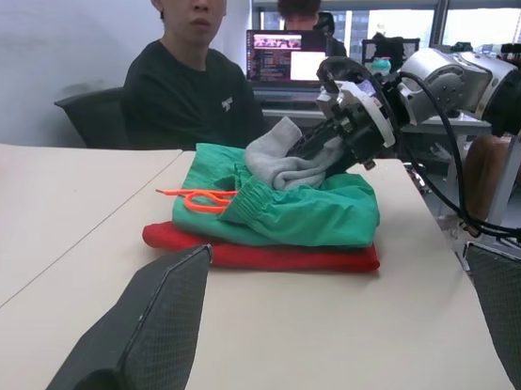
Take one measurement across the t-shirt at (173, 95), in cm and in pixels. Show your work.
Real size ≈ 33.5 cm
Edges: (122, 95), (253, 95)
Size in pixels = 253 - 122 = 131 px
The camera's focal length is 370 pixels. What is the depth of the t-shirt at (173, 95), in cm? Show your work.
Depth = focal length · real size / size in pixels = 370 · 33.5 / 131 = 94.6 cm
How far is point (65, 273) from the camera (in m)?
0.33
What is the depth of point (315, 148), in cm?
39.8
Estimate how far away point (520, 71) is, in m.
0.35
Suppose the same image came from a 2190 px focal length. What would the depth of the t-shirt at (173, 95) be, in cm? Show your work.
Depth = focal length · real size / size in pixels = 2190 · 33.5 / 131 = 560.0 cm
